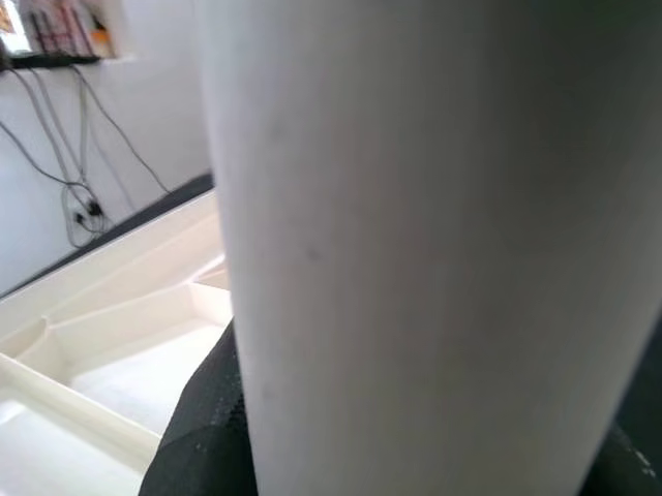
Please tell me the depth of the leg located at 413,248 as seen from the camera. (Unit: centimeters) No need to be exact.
I'd say 5 cm.
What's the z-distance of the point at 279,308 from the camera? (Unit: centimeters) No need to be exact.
Close to 5 cm.
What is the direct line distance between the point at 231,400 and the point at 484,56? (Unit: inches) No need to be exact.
Close to 2 in.
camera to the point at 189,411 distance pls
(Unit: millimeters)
Approximately 62 mm.
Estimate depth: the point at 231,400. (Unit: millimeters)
Around 63 mm.
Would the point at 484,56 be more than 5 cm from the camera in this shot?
No.
